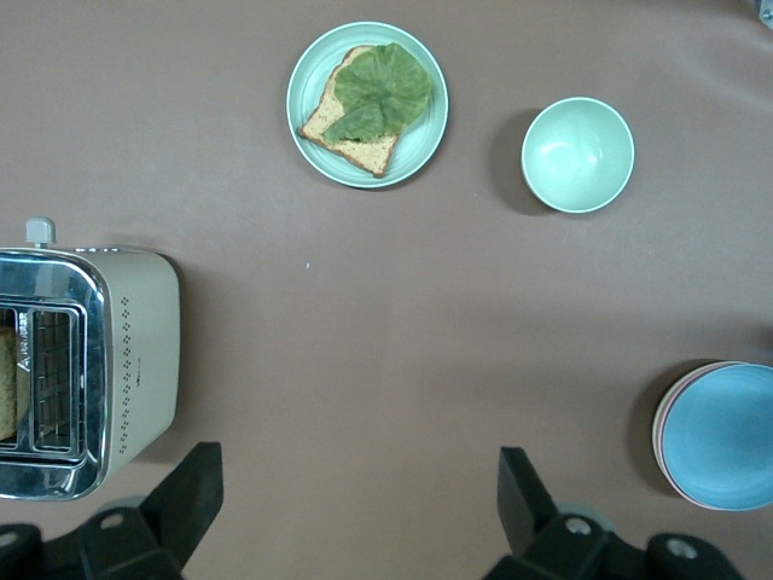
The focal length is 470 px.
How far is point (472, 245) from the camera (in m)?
0.613
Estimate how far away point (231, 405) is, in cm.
63.1
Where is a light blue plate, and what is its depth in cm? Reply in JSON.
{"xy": [419, 141], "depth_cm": 58.9}
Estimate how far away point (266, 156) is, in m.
0.599
